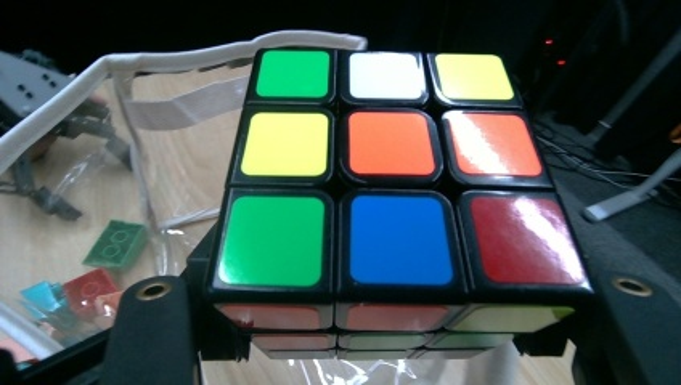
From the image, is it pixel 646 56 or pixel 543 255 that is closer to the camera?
pixel 543 255

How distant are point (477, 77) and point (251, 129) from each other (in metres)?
0.058

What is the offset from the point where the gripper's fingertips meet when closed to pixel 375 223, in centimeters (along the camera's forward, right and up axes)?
(-4.6, -0.2, 0.2)

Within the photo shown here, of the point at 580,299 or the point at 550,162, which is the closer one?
the point at 580,299

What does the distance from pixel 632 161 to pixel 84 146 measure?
2.227 m

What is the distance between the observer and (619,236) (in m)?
1.428

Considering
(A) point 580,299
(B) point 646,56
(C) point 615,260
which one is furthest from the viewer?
(B) point 646,56

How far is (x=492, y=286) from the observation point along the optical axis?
0.199 feet

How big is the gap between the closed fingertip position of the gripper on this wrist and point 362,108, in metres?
0.041

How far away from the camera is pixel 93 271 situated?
11.52 inches

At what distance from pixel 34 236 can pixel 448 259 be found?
40.7cm

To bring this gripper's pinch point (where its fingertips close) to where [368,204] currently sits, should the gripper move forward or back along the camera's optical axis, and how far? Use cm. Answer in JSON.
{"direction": "back", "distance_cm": 4.3}

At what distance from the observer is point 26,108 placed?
0.932 feet

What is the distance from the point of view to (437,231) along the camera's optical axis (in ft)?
0.217

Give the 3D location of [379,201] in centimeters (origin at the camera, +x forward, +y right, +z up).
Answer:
(6.9, 0.8, -0.1)

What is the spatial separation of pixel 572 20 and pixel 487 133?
197.3cm

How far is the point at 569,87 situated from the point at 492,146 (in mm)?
2252

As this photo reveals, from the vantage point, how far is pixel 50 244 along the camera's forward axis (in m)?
0.326

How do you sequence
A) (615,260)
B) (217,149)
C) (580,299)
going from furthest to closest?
(615,260)
(217,149)
(580,299)

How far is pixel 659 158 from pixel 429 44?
4.011 ft

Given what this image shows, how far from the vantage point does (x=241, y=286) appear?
6.0 cm

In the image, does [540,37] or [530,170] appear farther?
[540,37]

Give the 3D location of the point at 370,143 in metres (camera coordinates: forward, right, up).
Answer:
(0.077, 0.007, 0.011)

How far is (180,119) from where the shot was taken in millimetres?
237

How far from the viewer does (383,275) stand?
62 millimetres

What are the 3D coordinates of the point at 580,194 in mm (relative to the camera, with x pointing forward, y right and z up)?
(1570, 1092, -5)

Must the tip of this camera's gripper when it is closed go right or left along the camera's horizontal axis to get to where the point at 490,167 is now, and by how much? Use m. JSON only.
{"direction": "right", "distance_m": 0.023}
